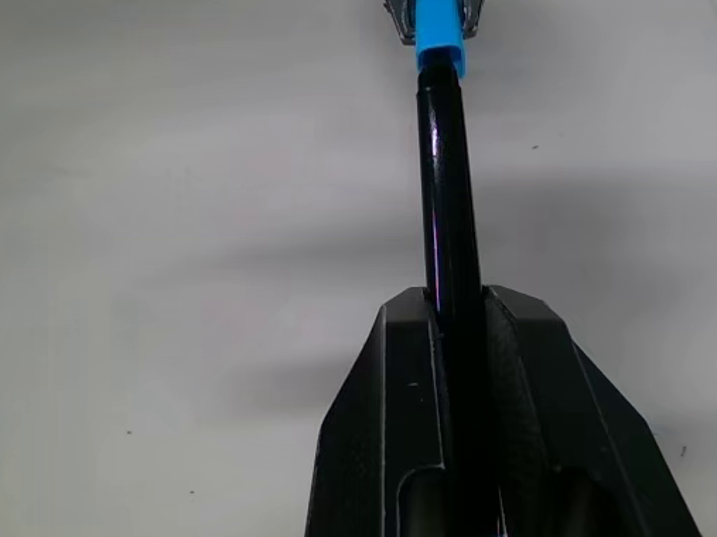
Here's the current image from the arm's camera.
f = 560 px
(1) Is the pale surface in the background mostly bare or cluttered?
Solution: The pale surface is mostly bare, with only a few small specks on it.
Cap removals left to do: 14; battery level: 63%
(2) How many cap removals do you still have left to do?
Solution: 14 cap removals
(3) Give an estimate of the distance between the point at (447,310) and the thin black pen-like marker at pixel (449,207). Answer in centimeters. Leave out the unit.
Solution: 1.9
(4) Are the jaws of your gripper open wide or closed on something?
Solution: My gripper is closed on something.
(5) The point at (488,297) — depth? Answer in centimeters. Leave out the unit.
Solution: 8.9
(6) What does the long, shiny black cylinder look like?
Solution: It looks like a marker or pen.
